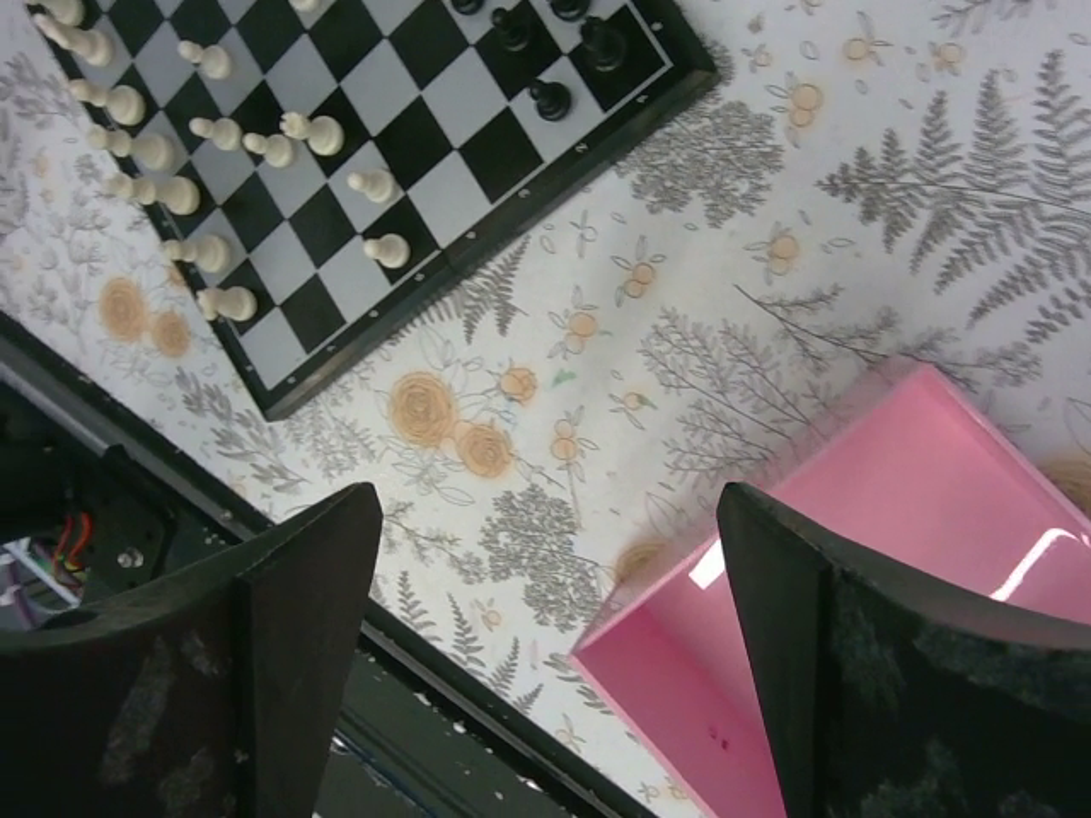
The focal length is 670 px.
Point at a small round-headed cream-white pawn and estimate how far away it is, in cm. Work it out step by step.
Location: (210, 251)
Opposite edges: (166, 254), (229, 254)
Span in the image = 229 - 166 = 63 px
Physical span ≈ 3.0 cm
Depth = focal length * physical span / span in the image = 670 * 3.0 / 63 = 31.9 cm
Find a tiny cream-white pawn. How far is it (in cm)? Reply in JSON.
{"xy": [377, 183], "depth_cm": 31.0}
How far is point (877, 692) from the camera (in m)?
0.077
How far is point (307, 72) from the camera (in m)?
0.323
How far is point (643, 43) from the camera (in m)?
0.271
